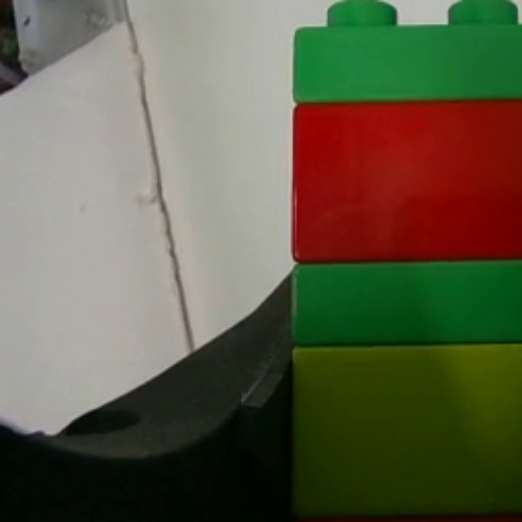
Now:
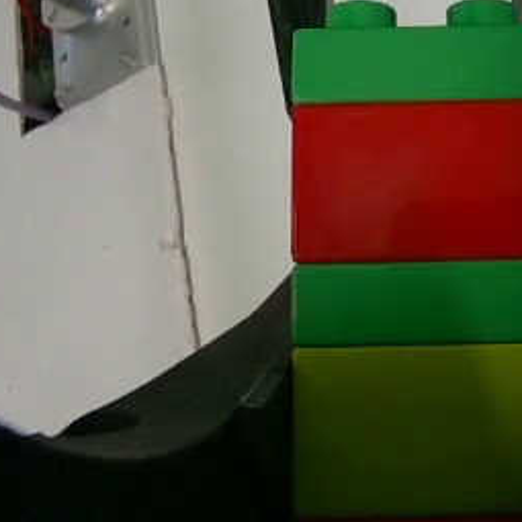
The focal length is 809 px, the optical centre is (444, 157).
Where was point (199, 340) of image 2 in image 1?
[184, 293]
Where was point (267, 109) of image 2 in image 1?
[242, 58]
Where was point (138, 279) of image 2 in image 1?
[116, 237]
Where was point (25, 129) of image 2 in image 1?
out of view
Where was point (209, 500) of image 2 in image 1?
on the gripper
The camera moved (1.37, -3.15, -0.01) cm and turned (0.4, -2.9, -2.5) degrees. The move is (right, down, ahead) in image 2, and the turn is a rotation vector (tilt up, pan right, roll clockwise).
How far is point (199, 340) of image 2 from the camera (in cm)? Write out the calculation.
Same point in image 1: (184, 293)
Lens distortion: small
Corrected for the turn = (184, 293) rotated by (-0.4, 2.9, 2.5) degrees = (223, 286)
Shift in y = 286 - 340 = -54 px
Pixels from centre = 286 - 157 = 129 px
Depth = (focal length · move down - pixels from centre · move ahead) / shift = (809 · (-3.15) - 129 · (-0.01)) / (-54) = (-2548.35 - (-1.29)) / (-54) = -2547.06 / (-54) = 47.2 cm
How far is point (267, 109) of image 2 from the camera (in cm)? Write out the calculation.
Same point in image 1: (242, 58)
Lens distortion: small
Corrected for the turn = (242, 58) rotated by (-0.4, 2.9, 2.5) degrees = (289, 57)
Shift in y = 57 - 109 = -52 px
Pixels from centre = 57 - 157 = -100 px
Depth = (focal length · move down - pixels from centre · move ahead) / shift = (809 · (-3.15) - (-100) · (-0.01)) / (-52) = (-2548.35 - 1) / (-52) = -2549.35 / (-52) = 49.0 cm
